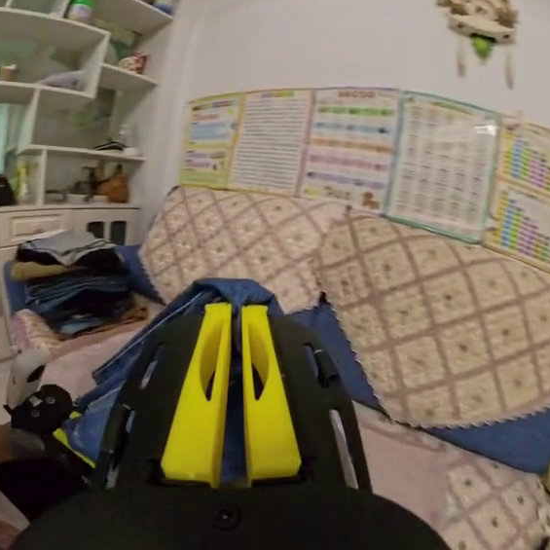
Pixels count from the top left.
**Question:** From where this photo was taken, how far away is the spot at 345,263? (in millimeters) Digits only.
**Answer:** 1135

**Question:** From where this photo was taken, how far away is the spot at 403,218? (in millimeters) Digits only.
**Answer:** 1391

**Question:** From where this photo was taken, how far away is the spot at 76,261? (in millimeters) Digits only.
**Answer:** 952

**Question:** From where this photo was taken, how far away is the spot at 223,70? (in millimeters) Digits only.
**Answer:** 1826

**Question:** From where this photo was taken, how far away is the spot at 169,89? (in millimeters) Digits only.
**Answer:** 1947

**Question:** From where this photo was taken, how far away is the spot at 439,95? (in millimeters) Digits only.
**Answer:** 1192

